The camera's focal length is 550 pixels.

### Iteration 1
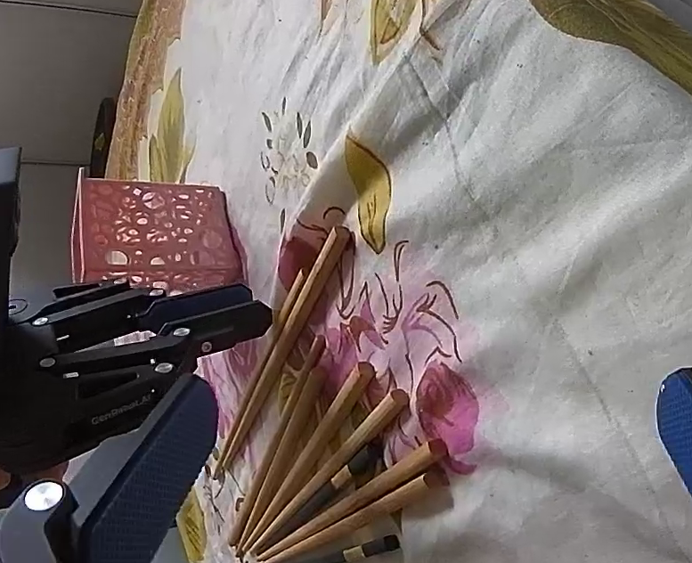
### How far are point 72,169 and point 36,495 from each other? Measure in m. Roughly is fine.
1.35

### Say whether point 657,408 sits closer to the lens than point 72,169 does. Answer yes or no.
Yes

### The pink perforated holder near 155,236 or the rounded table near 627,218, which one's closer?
rounded table

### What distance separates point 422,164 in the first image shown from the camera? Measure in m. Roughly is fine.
0.19

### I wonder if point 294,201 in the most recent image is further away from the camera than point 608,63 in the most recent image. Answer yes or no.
Yes


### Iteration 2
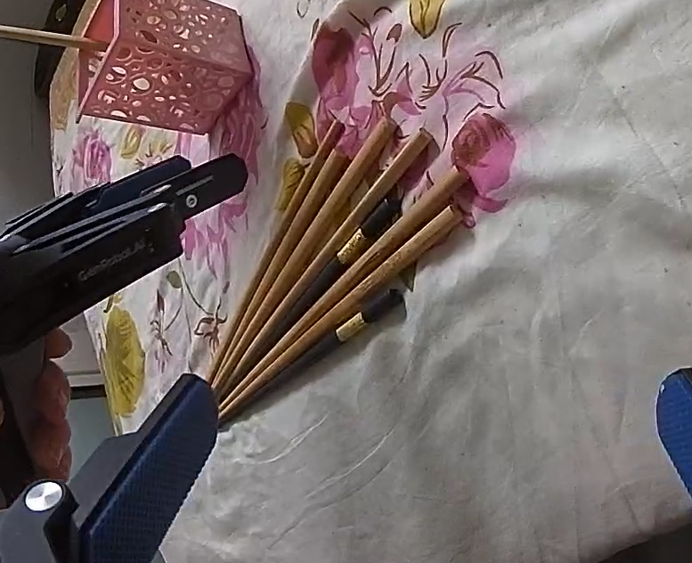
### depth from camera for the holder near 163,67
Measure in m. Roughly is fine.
0.31


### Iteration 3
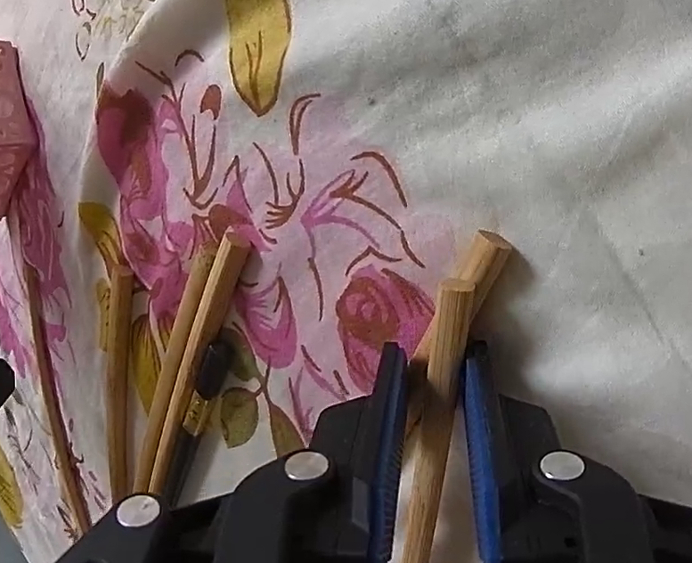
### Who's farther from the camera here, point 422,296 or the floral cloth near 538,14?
point 422,296

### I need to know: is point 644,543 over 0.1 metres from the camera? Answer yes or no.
No

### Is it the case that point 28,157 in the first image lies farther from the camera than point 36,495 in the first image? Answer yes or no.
Yes


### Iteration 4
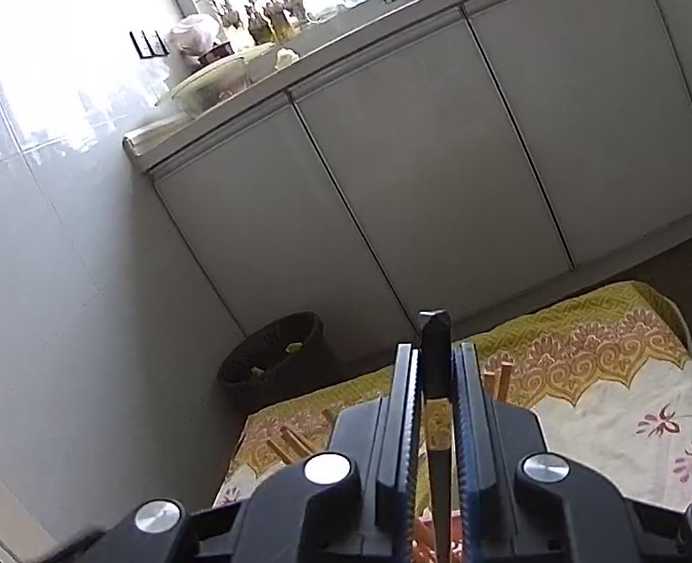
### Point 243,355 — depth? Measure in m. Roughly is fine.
1.27

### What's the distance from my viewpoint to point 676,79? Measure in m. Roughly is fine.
0.97

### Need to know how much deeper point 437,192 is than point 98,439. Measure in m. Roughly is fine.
0.35

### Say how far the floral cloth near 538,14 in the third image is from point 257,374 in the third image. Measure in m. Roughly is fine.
0.13


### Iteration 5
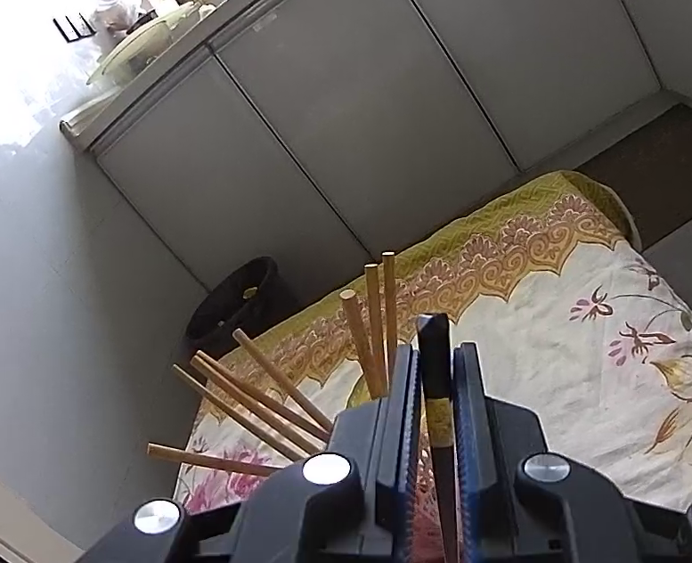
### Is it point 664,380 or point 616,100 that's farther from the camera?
point 616,100

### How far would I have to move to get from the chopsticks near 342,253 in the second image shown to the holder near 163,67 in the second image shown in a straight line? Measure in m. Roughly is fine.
0.17

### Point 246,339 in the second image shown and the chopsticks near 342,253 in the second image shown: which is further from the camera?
point 246,339 in the second image shown

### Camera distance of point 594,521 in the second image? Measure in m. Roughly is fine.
0.18

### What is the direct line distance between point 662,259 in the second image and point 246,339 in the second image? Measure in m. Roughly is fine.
0.24

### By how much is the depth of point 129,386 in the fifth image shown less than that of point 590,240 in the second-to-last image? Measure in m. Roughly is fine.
0.18

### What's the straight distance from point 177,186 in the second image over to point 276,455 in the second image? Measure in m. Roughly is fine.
0.18

